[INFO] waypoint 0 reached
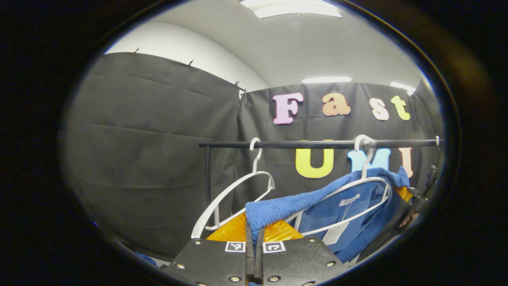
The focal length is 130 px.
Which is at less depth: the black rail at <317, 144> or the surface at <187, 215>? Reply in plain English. Closer: the black rail at <317, 144>
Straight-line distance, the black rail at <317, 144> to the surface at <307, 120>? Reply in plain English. Estimated: 83.4 cm.
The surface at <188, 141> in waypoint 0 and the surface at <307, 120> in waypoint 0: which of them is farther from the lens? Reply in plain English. The more distant is the surface at <307, 120> in waypoint 0.
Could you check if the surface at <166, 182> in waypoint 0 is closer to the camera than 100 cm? Yes.
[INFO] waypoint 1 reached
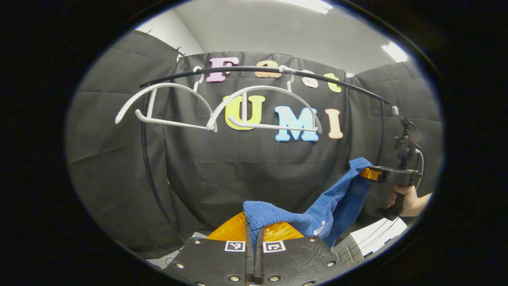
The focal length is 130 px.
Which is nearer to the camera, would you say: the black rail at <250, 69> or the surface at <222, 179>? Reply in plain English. The black rail at <250, 69> is nearer the lens.
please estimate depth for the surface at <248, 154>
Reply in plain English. Somewhere near 93.0 cm.
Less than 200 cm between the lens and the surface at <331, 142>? Yes.
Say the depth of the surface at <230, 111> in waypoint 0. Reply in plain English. About 117.5 cm from the camera.
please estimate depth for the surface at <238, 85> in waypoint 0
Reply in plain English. The depth is 137.2 cm.
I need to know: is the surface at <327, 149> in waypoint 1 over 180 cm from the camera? No.
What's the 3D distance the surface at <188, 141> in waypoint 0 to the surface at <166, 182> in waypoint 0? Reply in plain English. I'd say 37.2 cm.
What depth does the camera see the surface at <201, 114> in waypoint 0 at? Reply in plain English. 93.0 cm from the camera.
